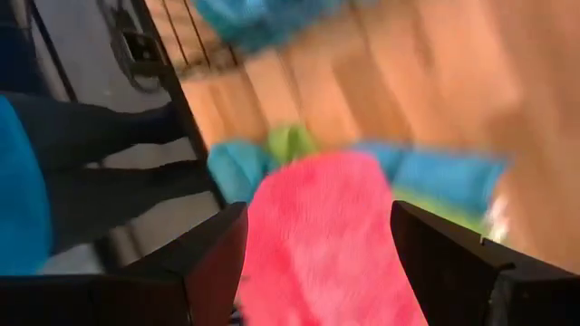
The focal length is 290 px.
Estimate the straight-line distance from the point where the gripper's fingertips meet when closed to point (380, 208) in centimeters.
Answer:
14.4

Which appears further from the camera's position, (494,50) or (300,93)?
(300,93)

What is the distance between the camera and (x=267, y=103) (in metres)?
0.323

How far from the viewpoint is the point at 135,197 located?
809 mm

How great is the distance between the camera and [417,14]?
250 millimetres

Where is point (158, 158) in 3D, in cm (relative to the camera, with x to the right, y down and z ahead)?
(-56.0, -2.0, 119.2)

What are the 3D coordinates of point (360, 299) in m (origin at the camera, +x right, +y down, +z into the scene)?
(0.052, 0.110, 0.236)

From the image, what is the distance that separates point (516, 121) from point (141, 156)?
128.6 centimetres

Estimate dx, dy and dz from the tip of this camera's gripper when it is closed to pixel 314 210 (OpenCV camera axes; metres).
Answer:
(0.006, 0.022, 0.142)

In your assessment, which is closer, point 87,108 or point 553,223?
point 553,223

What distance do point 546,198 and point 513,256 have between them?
0.742 feet

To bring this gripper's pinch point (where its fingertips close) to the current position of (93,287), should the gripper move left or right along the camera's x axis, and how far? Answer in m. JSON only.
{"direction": "left", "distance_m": 0.035}

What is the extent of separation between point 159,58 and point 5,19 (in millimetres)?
2264

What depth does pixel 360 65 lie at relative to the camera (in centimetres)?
27.6

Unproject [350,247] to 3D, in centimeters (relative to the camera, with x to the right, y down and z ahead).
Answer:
(4.4, 6.8, 23.7)

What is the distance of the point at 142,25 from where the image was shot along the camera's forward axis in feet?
1.211

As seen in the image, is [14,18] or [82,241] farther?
[14,18]

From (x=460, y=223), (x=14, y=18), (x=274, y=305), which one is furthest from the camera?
(x=14, y=18)

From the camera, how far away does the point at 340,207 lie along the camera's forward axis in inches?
9.67

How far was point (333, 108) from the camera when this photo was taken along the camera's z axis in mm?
294

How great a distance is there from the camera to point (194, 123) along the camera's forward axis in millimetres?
370

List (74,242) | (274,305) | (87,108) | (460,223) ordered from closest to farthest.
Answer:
(460,223)
(274,305)
(74,242)
(87,108)

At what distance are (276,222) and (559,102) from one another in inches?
9.48

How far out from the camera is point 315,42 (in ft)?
0.951

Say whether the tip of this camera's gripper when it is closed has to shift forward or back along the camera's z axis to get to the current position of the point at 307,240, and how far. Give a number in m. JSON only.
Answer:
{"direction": "forward", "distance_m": 0.140}

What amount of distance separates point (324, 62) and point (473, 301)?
0.854 feet

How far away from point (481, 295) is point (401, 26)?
0.250 m
